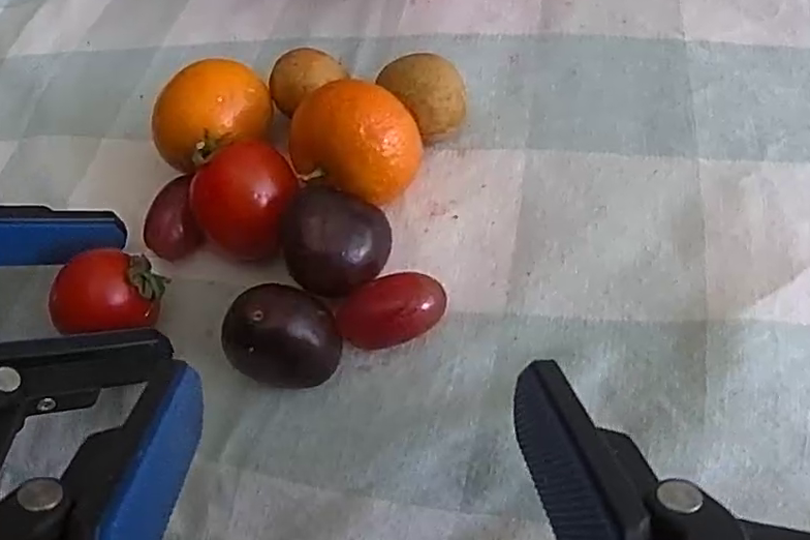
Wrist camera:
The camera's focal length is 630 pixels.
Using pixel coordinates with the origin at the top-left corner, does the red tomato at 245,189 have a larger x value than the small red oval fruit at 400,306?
no
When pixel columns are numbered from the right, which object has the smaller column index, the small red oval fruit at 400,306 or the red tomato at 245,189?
the small red oval fruit
